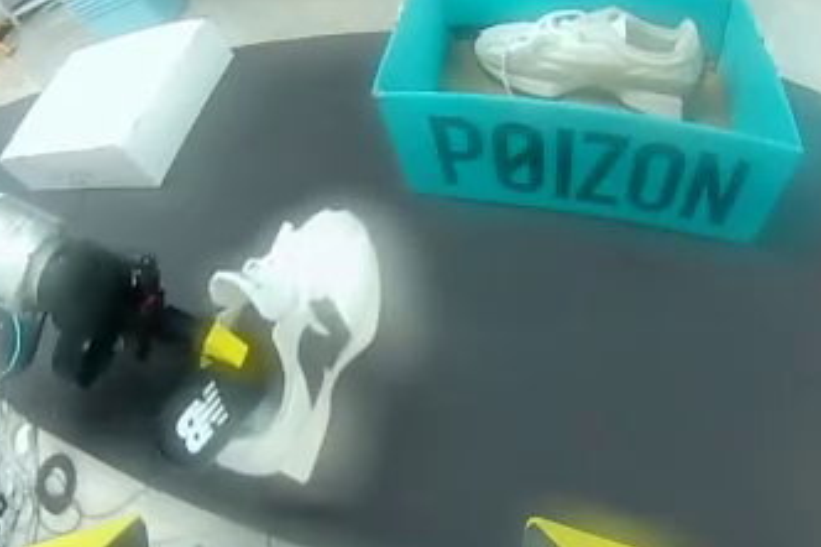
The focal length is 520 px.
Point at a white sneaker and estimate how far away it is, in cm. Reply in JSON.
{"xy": [312, 288], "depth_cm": 47.9}
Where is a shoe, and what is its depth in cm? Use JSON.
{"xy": [614, 53], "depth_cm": 45.9}
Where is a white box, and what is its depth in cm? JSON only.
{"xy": [114, 120], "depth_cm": 67.3}
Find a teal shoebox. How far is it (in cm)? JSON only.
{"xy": [565, 157], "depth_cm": 43.4}
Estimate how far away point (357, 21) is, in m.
1.946
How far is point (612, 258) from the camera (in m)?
0.477
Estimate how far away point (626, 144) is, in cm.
38.7
